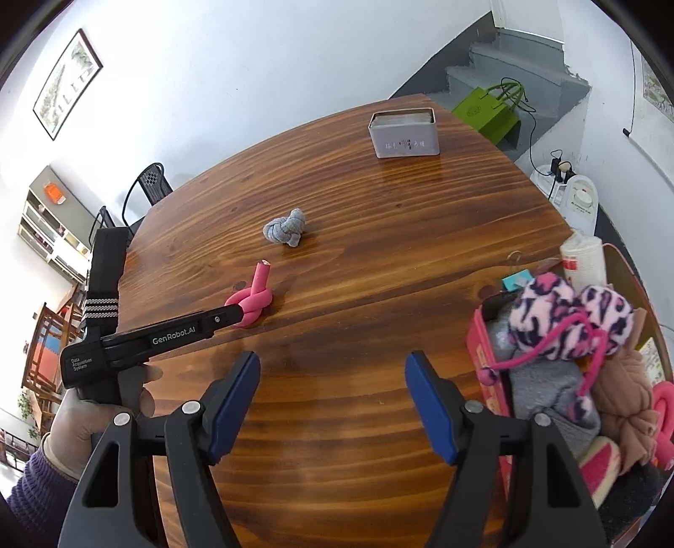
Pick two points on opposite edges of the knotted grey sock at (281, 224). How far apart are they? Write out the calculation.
True span ≈ 4.6 cm
Edge pixels: (269, 221), (303, 230)
Span in the image = √((303 - 269)² + (230 - 221)²) = 35 px
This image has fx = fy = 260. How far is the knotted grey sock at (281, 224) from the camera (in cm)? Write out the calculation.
Distance = focal length · true span / span in the image = 260 · 4.6 / 35 = 34.2 cm
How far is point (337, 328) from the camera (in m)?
0.252
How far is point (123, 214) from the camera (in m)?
1.557
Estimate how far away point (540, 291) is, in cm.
11.3
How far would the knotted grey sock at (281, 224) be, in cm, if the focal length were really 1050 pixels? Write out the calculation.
Distance = focal length · true span / span in the image = 1050 · 4.6 / 35 = 138.0 cm
